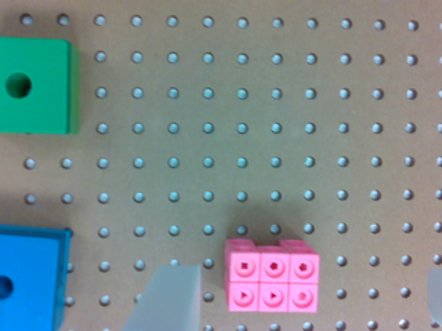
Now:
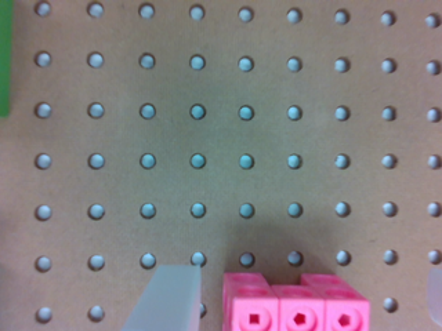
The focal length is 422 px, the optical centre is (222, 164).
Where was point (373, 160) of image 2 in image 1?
[331, 161]
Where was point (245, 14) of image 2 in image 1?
[242, 58]
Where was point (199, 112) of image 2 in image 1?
[209, 128]
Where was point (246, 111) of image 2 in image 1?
[242, 126]
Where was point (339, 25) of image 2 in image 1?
[309, 65]
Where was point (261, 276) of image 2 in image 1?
[251, 240]
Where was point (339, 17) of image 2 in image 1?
[309, 58]
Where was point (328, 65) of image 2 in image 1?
[300, 94]
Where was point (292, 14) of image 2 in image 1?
[276, 57]
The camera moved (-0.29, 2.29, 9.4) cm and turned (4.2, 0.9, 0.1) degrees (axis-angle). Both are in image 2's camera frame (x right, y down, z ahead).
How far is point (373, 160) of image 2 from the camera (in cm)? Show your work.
Match in image 1: (331, 161)
Lens distortion: small
With the camera's turn undone = (331, 161) rotated by (-4.2, -0.9, -0.1) degrees = (324, 192)
Disparity in x = 324 - 373 = -49 px
Pixels from centre = 324 - 222 = 102 px
Depth = (focal length * move right - pixels from centre * move ahead) / disparity = (422 * (-0.29) - 102 * 9.4) / (-49) = (-122.38 - 958.8) / (-49) = -1081.18 / (-49) = 22.1 cm
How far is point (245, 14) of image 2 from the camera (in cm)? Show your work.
Match in image 1: (242, 58)
Lens distortion: small
With the camera's turn undone = (242, 58) rotated by (-4.2, -0.9, -0.1) degrees = (235, 90)
Disparity in y = 90 - 14 = 76 px
Pixels from centre = 90 - 164 = -74 px
Depth = (focal length * move down - pixels from centre * move ahead) / disparity = (422 * 2.29 - (-74) * 9.4) / 76 = (966.38 - (-695.6)) / 76 = 1661.98 / 76 = 21.9 cm
